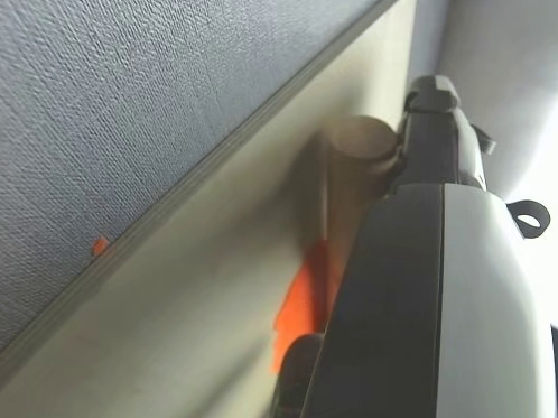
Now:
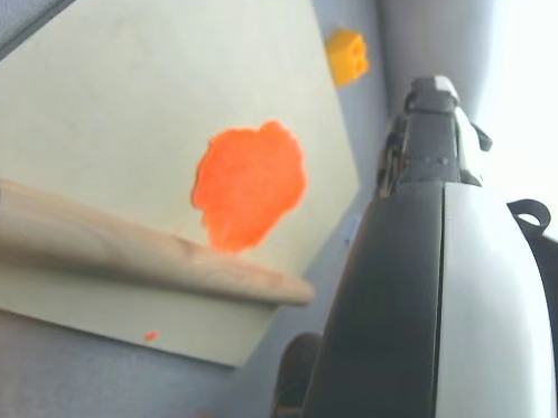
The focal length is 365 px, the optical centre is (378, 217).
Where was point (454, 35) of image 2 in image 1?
[502, 141]
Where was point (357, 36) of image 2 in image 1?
hidden
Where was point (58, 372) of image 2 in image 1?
out of view
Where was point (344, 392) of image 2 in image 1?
on the gripper
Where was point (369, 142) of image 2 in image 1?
hidden
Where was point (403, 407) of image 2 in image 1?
on the gripper
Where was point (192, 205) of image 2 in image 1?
[273, 328]
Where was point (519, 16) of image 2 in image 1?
out of view
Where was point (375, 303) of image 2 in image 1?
on the gripper
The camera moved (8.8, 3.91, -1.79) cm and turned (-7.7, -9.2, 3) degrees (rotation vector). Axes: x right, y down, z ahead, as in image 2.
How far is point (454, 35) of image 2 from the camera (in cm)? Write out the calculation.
Match in image 1: (502, 141)
Lens distortion: small
Without the rotation = (502, 141) rotated by (7.7, 9.2, -3) degrees = (573, 71)
Disparity in x = 573 − 454 = 119 px
Pixels from centre = 573 − 378 = 195 px
Depth = (focal length × move right − pixels from centre × move ahead) / disparity = (365 × 8.8 − 195 × (-1.79)) / 119 = (3212 − (-349.05)) / 119 = 3561.05 / 119 = 29.9 cm
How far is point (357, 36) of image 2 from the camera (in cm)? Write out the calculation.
Match in image 1: hidden, so can't triangulate
Depth by eye ≈ 27.0 cm
